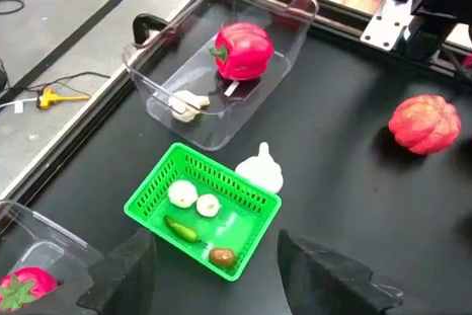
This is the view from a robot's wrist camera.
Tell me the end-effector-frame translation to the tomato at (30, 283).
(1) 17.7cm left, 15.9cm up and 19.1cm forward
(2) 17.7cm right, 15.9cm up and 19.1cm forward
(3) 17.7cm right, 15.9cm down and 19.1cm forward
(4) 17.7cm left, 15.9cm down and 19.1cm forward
4
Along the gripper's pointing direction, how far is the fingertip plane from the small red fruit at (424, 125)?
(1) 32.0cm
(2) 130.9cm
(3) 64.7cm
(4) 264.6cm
1
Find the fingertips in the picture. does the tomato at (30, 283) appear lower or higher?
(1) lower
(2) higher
1
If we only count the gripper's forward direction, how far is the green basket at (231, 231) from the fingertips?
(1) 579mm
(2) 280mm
2
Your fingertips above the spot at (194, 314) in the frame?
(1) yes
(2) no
1
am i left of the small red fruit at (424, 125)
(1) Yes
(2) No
1
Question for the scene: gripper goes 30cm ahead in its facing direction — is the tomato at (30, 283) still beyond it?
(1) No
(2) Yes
1
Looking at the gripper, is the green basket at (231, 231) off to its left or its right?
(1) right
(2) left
1
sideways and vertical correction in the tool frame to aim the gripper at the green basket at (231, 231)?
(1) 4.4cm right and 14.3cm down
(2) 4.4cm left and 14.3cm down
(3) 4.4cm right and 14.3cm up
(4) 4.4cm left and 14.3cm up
1
